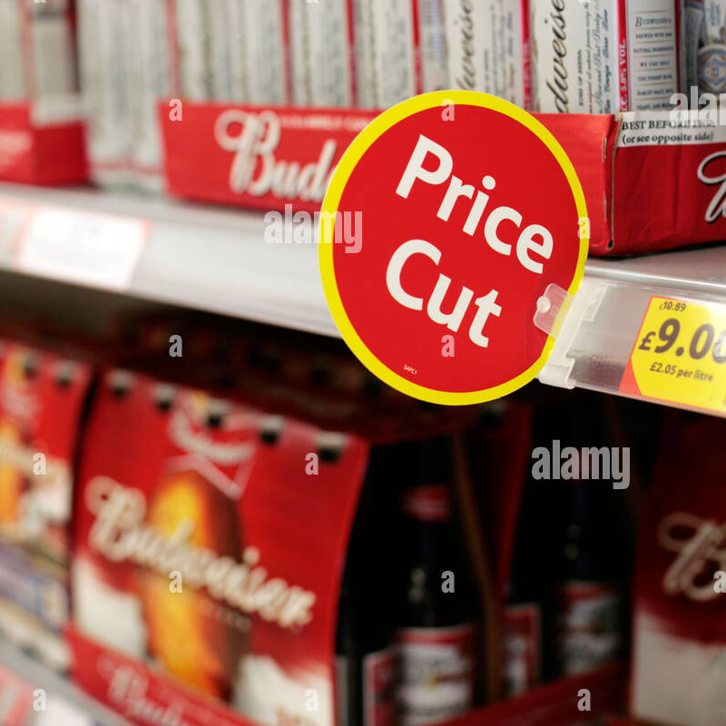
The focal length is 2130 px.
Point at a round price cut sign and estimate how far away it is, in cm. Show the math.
Location: (451, 246)
Opposite edges: (438, 400), (466, 93)
Size in the image = sqrt((466 - 438)**2 + (400 - 93)**2) = 308 px
Actual size ~ 14.4 cm
Distance = focal length * actual size / size in the image = 2130 * 14.4 / 308 = 99.6 cm
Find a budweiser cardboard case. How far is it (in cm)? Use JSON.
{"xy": [271, 613], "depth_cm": 124.6}
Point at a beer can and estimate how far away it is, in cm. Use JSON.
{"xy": [150, 56], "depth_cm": 139.8}
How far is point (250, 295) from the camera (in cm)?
115.1
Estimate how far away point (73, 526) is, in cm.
145.4
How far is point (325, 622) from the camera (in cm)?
120.7
